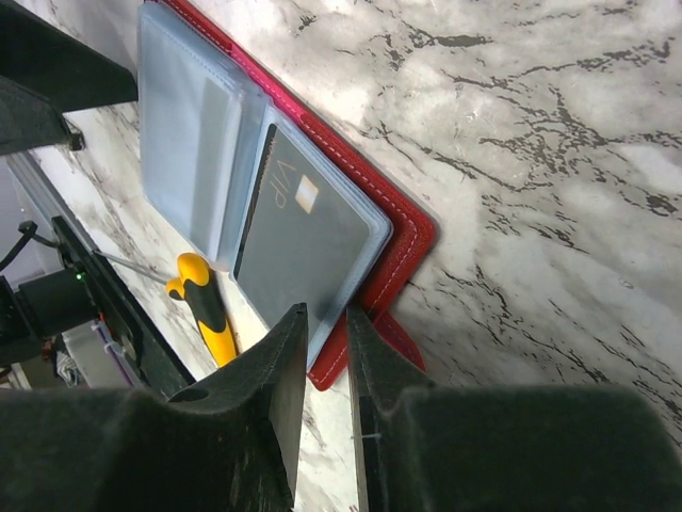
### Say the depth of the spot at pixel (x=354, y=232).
12.8 centimeters

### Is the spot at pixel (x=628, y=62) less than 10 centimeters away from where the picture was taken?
Yes

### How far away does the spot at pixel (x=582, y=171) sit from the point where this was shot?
8.7 centimeters

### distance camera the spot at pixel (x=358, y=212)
12.4 centimeters

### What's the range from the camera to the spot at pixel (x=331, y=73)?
12.5 centimeters

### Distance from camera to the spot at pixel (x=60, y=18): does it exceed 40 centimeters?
No

